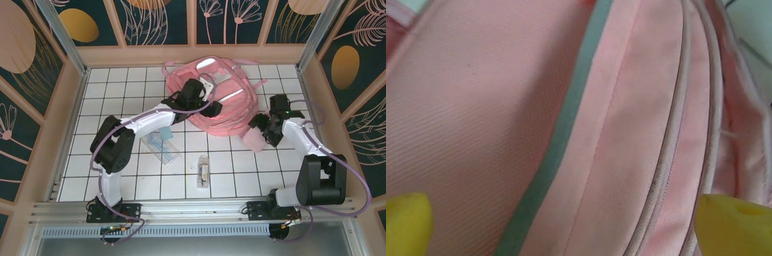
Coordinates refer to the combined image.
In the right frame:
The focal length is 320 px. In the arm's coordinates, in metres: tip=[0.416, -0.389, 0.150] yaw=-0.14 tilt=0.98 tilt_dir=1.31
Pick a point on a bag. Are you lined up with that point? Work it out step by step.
Bag: at (462, 82)
Where the gripper would land if it went straight down: (542, 228)
Gap right in the image ≈ -0.041 m
Gap up in the image ≈ 0.065 m
Image right, in the arm's axes = (cos(yaw), sin(yaw)) = (cos(-0.14), sin(-0.14)) = (0.990, -0.140)
Image up, in the arm's axes = (-sin(yaw), cos(yaw)) = (0.140, 0.990)
Move = gap right × image right + gap up × image up = -0.041 × (0.990, -0.140) + 0.065 × (0.140, 0.990) = (-0.031, 0.070) m
New position = tip + move = (0.416, -0.389) + (-0.031, 0.070) = (0.385, -0.319) m
Length of the move = √((-0.031)² + 0.070²) = 0.077 m
Lined up (within 0.02 m)? 0.077 ≥ 0.02, so no
